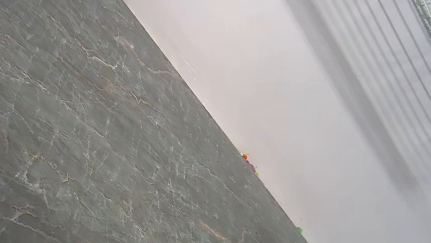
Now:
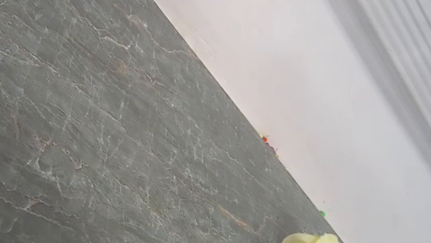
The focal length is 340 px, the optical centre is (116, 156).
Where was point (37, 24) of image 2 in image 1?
[28, 44]
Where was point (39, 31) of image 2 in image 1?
[30, 50]
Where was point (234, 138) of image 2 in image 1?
[215, 155]
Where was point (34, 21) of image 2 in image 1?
[26, 40]
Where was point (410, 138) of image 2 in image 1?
[379, 160]
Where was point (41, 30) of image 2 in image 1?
[32, 49]
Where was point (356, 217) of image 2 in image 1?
[331, 234]
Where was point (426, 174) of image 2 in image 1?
[394, 194]
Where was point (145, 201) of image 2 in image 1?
[127, 214]
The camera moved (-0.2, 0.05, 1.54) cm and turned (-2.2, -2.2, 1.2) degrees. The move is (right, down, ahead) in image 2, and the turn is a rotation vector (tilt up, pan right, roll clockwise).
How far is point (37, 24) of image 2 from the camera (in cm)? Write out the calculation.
Same point in image 1: (28, 44)
Lens distortion: small, but non-square pixels can throw off triangulation
Estimated depth ~ 30.6 cm
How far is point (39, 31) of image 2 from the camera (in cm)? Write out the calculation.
Same point in image 1: (30, 50)
Lens distortion: small, but non-square pixels can throw off triangulation
Estimated depth ~ 30.6 cm
